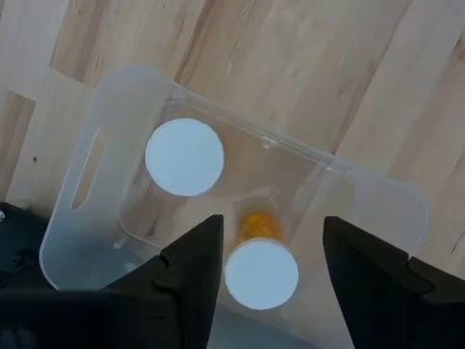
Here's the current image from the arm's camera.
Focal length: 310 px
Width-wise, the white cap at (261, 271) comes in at 4.2 cm.
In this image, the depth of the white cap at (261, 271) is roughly 18.0 cm.
